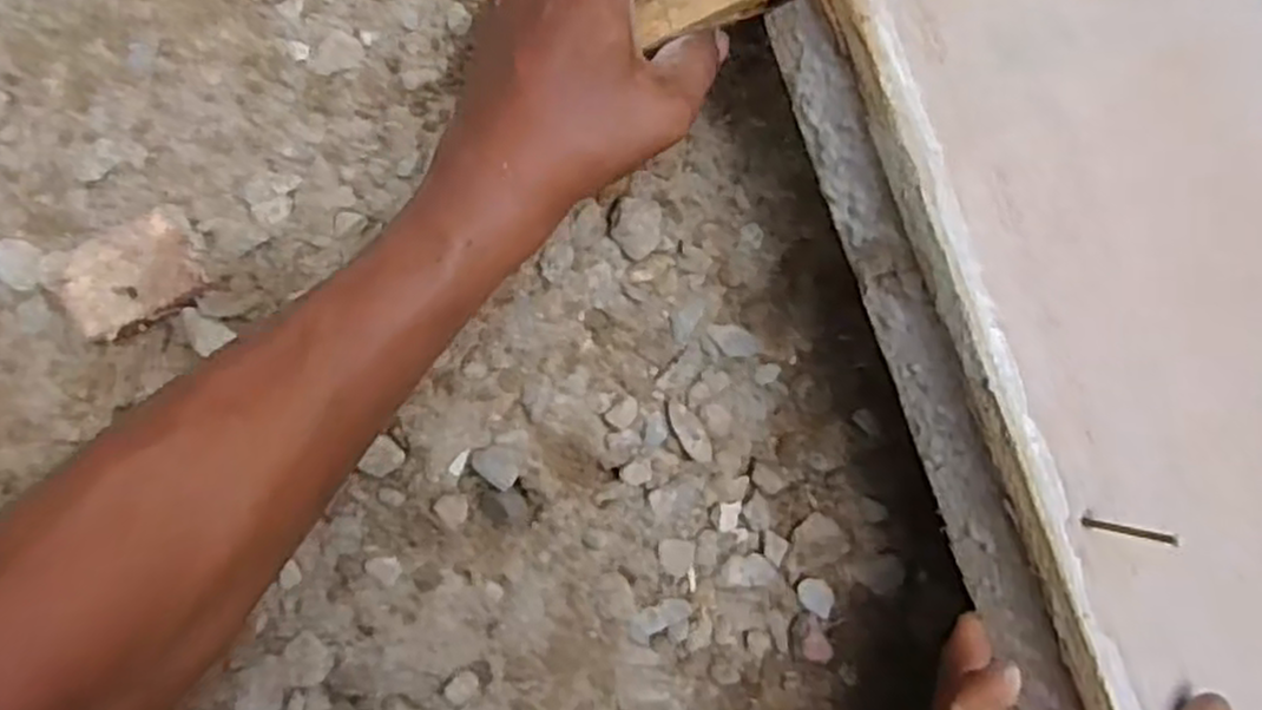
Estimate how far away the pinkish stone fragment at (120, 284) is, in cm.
36.8
